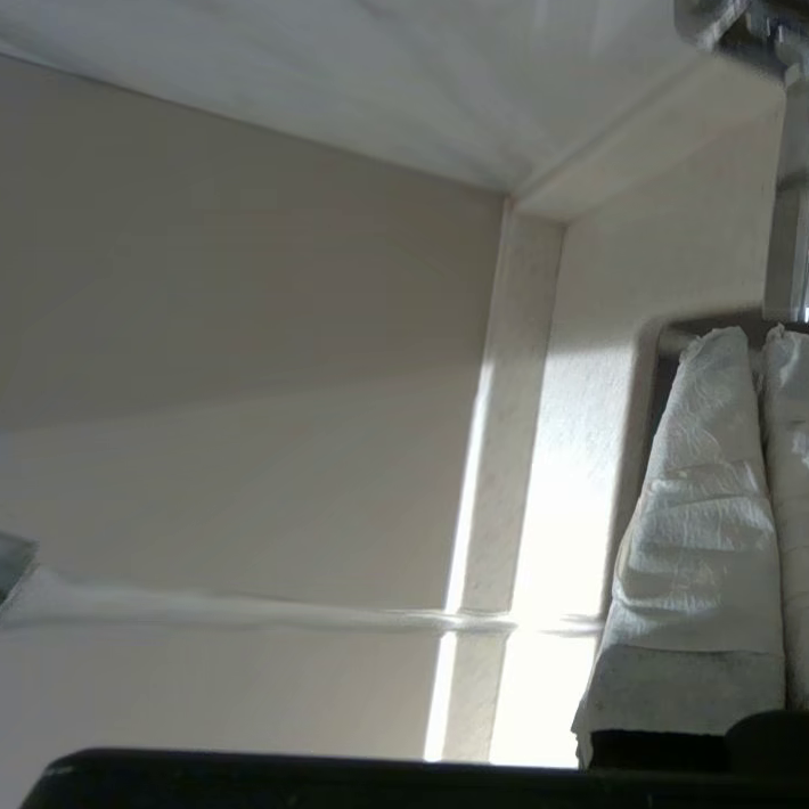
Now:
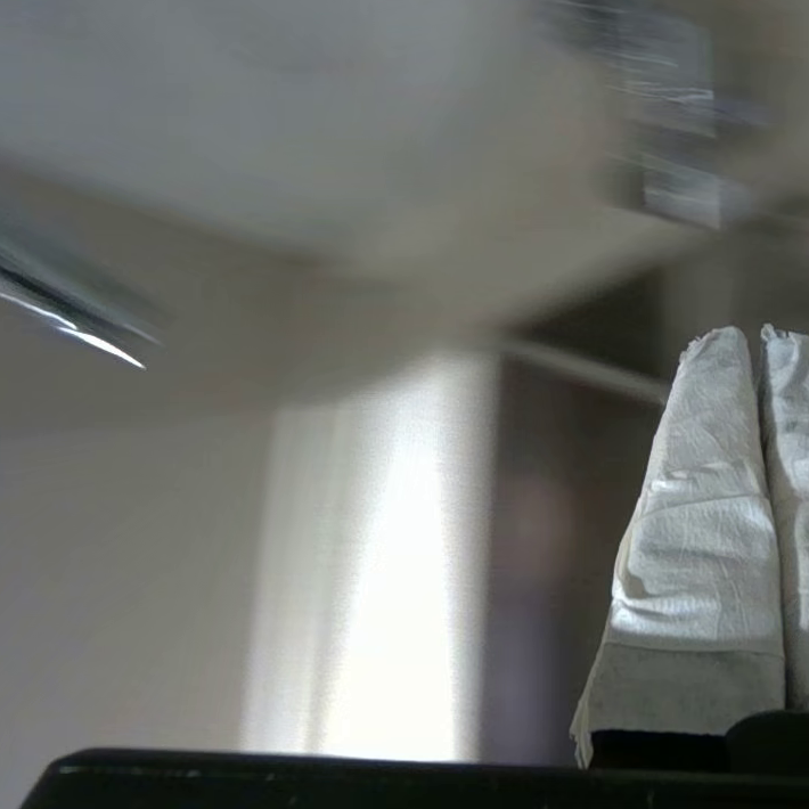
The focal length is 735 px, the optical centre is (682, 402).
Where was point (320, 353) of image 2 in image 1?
[511, 285]
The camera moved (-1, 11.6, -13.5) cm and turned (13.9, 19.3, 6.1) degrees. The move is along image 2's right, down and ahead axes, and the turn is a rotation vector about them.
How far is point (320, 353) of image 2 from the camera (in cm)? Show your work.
Match in image 1: (511, 285)
Lens distortion: small
With the camera's turn undone = (511, 285) rotated by (-13.9, -19.3, -6.1) degrees = (213, 498)
Shift in y = 498 − 353 = 145 px
Pixels from centre = 498 − 402 = 96 px
Depth = (focal length × move down − pixels from centre × move ahead) / shift = (735 × 11.6 − 96 × (-13.5)) / 145 = (8526 − (-1296)) / 145 = 9822 / 145 = 67.7 cm
